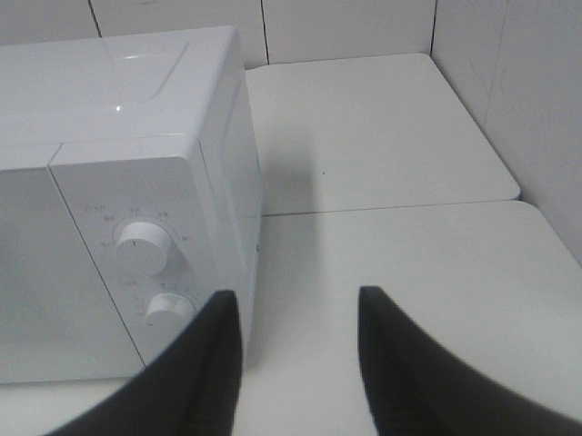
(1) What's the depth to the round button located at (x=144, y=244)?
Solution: 311 millimeters or so.
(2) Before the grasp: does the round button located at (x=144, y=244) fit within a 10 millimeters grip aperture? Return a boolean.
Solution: false
